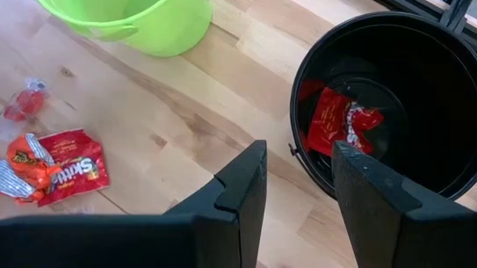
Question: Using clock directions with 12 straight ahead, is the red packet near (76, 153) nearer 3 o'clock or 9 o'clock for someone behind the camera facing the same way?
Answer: 9 o'clock

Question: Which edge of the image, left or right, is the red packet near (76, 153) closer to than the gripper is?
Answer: left

